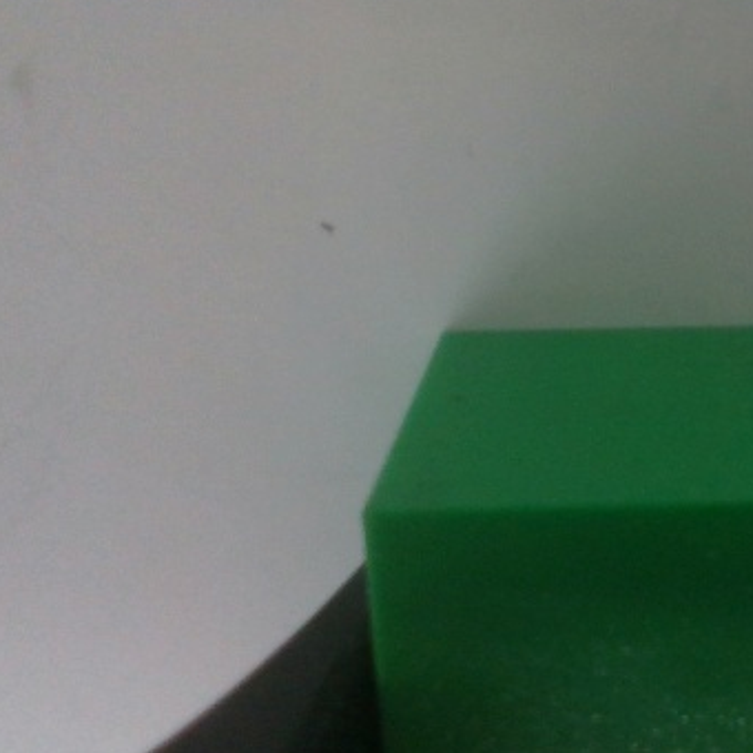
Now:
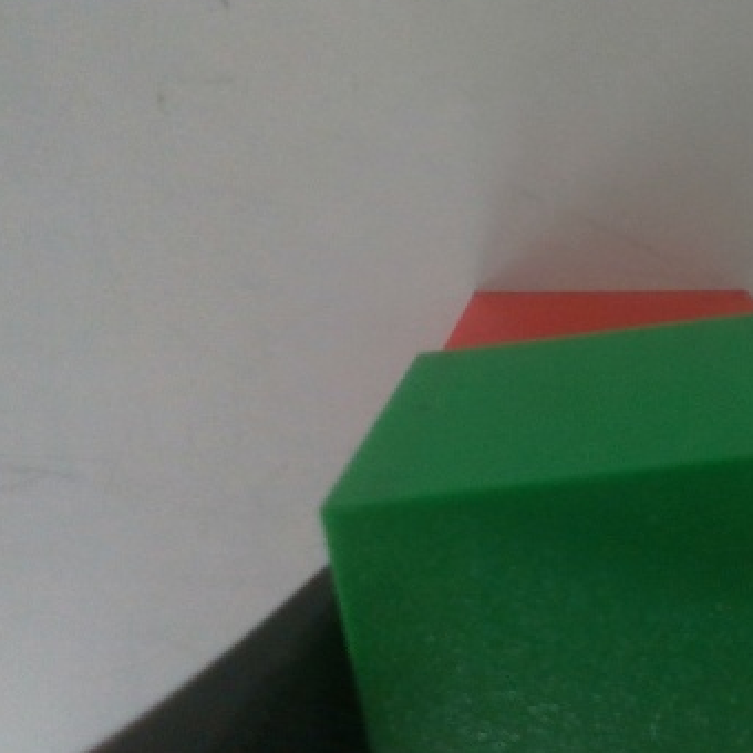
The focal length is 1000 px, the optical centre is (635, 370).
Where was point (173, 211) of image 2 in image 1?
out of view
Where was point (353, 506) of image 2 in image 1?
on the gripper
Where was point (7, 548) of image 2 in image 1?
out of view
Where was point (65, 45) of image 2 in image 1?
out of view
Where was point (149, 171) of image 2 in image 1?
out of view
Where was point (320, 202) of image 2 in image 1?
out of view
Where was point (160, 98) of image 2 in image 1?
out of view
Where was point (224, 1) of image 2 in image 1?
out of view
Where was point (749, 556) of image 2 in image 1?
moved
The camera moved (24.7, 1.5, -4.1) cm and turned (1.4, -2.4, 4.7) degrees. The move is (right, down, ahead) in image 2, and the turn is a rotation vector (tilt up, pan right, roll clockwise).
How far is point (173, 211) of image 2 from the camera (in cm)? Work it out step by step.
Match in image 1: out of view, so can't triangulate
Estimated depth ~ 17.5 cm
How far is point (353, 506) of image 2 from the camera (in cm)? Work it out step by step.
Match in image 1: it moves with the camera, so can't triangulate
Estimated depth ~ 9.0 cm
